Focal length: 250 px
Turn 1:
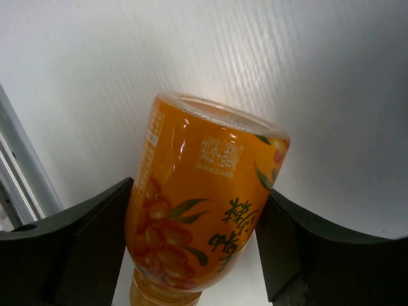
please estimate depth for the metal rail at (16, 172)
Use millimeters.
About 160 millimetres.
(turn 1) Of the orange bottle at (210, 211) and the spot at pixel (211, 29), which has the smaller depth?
The orange bottle at (210, 211).
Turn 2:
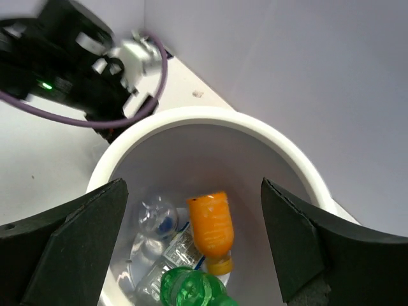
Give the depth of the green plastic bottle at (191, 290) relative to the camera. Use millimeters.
About 286 millimetres.
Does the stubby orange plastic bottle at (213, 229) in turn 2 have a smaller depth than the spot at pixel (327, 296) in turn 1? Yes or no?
No.
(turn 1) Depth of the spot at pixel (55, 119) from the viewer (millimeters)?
About 154 millimetres.
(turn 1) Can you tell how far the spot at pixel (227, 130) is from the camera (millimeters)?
About 88 millimetres.
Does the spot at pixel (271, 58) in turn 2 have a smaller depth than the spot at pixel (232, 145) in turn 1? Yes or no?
No.
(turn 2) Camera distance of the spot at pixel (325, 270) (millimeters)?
About 71 millimetres.
